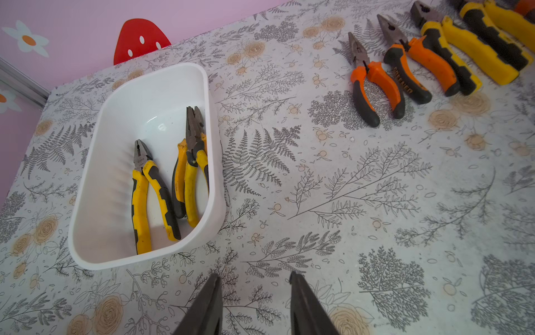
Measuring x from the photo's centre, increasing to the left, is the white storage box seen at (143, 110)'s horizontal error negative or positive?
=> positive
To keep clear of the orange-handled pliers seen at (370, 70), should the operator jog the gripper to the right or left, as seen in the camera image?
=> left
